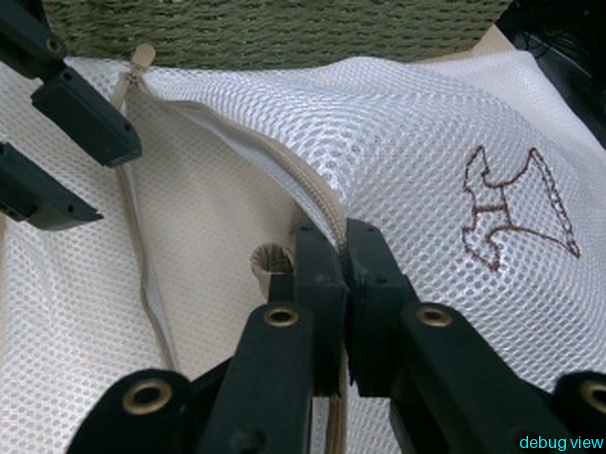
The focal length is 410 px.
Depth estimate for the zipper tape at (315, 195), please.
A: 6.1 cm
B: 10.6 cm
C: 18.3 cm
B: 10.6 cm
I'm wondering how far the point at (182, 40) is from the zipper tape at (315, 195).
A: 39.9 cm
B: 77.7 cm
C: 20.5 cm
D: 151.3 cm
C: 20.5 cm
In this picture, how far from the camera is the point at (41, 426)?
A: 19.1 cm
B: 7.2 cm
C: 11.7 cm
A: 19.1 cm
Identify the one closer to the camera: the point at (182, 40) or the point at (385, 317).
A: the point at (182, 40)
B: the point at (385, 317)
B: the point at (385, 317)
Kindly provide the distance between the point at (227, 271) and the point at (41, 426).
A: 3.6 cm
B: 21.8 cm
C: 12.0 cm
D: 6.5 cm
C: 12.0 cm
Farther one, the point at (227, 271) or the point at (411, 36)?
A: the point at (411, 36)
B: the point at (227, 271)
A: the point at (411, 36)
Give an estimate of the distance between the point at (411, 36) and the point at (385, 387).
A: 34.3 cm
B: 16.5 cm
A: 34.3 cm
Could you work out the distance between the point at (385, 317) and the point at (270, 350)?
2.6 cm
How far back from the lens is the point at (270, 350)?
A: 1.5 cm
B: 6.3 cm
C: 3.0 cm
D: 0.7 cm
B: 6.3 cm
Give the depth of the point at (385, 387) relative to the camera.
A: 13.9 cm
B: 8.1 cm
B: 8.1 cm
